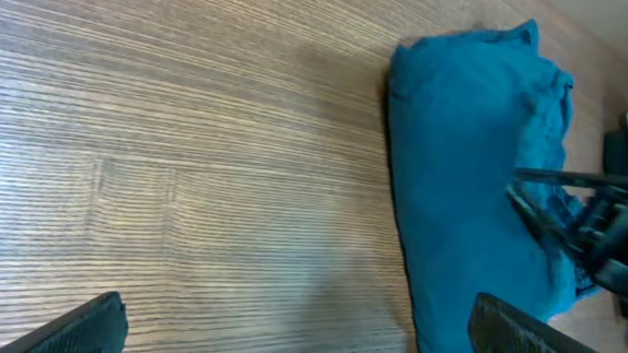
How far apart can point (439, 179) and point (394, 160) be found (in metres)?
0.035

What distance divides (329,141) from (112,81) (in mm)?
139

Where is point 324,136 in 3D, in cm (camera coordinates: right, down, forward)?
(0.7, -2.8, 25.1)

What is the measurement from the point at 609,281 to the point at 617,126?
0.438 m

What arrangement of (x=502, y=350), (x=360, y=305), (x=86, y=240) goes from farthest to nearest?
(x=360, y=305) → (x=86, y=240) → (x=502, y=350)

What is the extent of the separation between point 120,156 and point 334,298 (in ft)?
0.518

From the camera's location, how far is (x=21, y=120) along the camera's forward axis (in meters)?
0.160

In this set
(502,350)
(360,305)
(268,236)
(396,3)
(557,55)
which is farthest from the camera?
(557,55)

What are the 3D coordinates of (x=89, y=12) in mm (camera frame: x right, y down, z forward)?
(-118, -86, 181)

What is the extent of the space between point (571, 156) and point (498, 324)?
459 mm

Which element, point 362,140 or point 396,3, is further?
point 396,3

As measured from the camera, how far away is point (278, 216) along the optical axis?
0.224 metres

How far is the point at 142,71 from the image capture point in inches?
7.55

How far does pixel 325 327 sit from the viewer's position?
23.2cm

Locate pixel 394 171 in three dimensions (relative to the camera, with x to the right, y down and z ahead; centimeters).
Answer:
(6.0, -0.4, 27.1)

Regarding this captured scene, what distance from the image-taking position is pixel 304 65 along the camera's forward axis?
25.0 cm

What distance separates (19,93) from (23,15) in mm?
39

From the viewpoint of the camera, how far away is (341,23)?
0.273 metres

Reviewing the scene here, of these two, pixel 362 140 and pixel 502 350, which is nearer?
pixel 502 350

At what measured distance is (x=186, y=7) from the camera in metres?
0.210

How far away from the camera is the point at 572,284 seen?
0.920 feet

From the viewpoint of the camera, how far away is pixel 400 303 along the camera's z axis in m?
0.269

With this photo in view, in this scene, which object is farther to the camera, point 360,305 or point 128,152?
point 360,305
